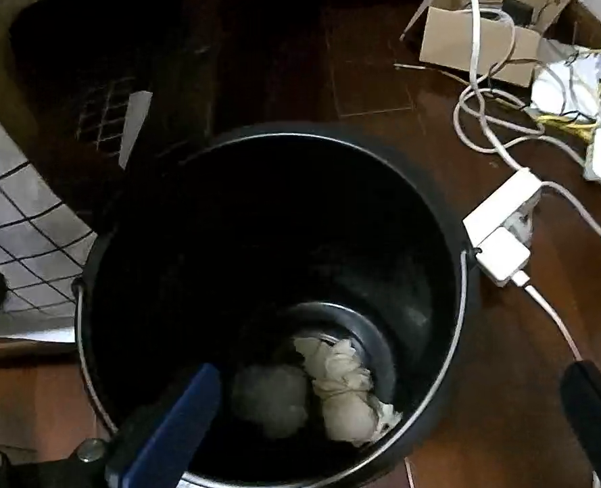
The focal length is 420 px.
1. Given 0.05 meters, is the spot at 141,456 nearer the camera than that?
no
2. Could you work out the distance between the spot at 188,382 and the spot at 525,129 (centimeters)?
approx 57.6 centimeters
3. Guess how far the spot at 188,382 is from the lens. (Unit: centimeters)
Approximately 9.8 centimeters.
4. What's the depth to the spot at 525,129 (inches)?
Its depth is about 20.2 inches.
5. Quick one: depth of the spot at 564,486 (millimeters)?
It's 312 millimeters away.
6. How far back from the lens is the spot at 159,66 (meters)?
Roughly 0.625 meters from the viewpoint.
